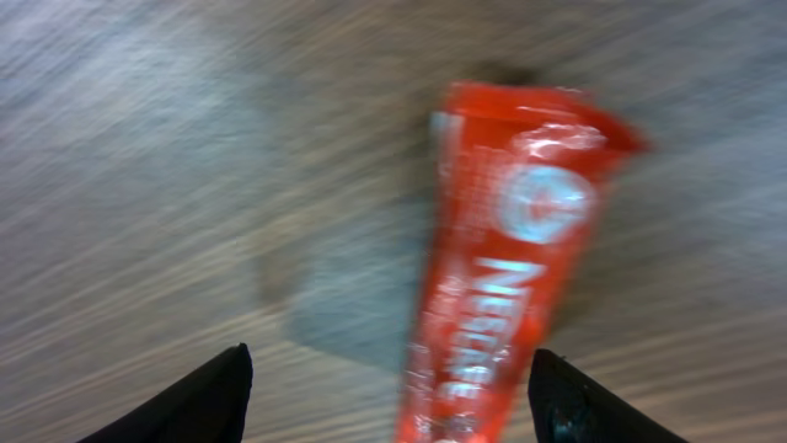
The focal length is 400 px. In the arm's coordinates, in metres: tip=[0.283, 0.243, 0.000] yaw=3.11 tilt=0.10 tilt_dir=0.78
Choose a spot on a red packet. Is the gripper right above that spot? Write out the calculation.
Red packet: at (534, 148)
Going straight down, the gripper lands at: (392, 333)
Error right in the picture ≈ 0.024 m
Error up in the picture ≈ 0.055 m
Picture right, in the arm's axes = (cos(yaw), sin(yaw)) = (cos(3.11), sin(3.11)) = (-1.000, 0.032)
Picture up, in the arm's axes = (-sin(yaw), cos(yaw)) = (-0.032, -1.000)
Move = error right × picture right + error up × picture up = 0.024 × (-1.000, 0.032) + 0.055 × (-0.032, -1.000) = (-0.026, -0.054) m
Target = tip + move = (0.283, 0.243) + (-0.026, -0.054) = (0.257, 0.189) m
Length of the move = √((-0.026)² + (-0.054)²) = 0.060 m
Lined up (within 0.02 m)? 0.060 ≥ 0.02, so no
